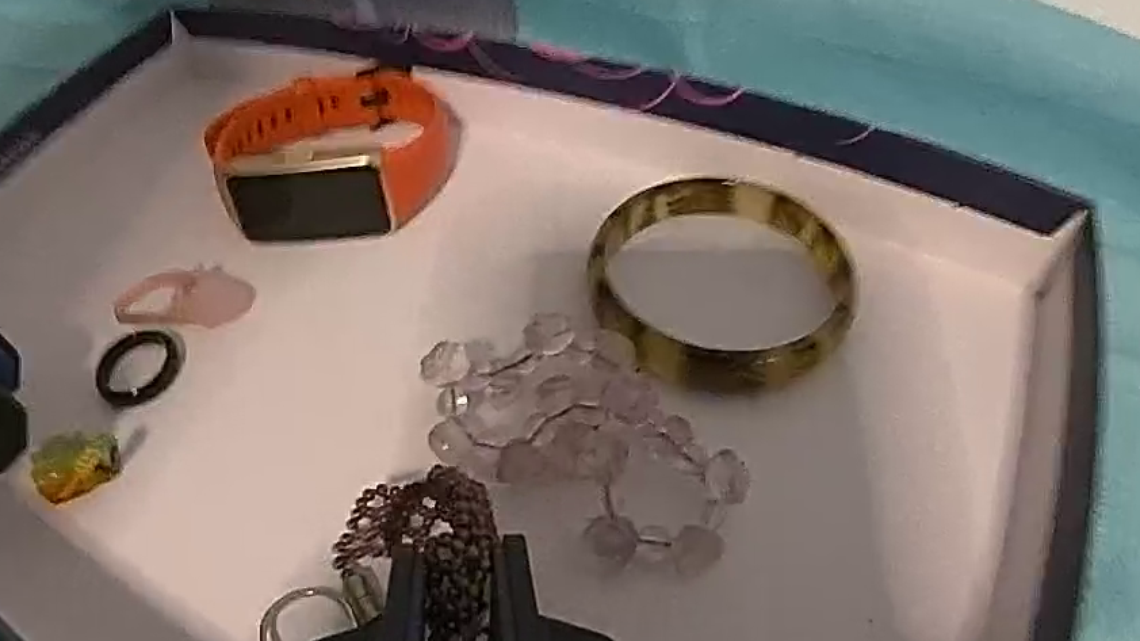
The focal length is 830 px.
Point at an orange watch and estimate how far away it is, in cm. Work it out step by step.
Location: (283, 182)
Endpoints: (215, 173), (457, 140)
Apparent size = sqrt((457 - 215)**2 + (173 - 140)**2) = 244 px
True size ~ 6.4 cm
Depth = focal length * true size / apparent size = 830 * 6.4 / 244 = 21.8 cm
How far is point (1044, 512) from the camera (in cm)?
12.0
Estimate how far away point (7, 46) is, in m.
0.37
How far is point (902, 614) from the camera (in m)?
0.13
